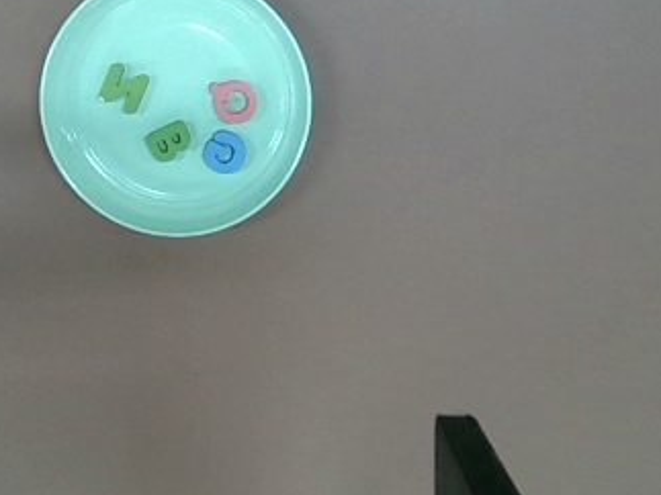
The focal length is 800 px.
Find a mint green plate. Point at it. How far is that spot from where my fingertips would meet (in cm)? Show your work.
Where the fingertips would meet: at (202, 432), depth ~ 16.4 cm
Mint green plate: at (174, 80), depth ~ 59.5 cm
Forward = object depth - fingertip depth = 59.5 - 16.4 = 43.1 cm
Right of the fingertips ~ -4.9 cm
Down from the fingertips ~ -10.7 cm
Distance = sqrt(forward**2 + right**2 + down**2) = sqrt(43.1**2 + (-4.9)**2 + (-10.7)**2) = 44.7 cm
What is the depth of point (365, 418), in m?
0.648
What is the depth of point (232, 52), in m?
0.590
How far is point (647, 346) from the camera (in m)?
0.632
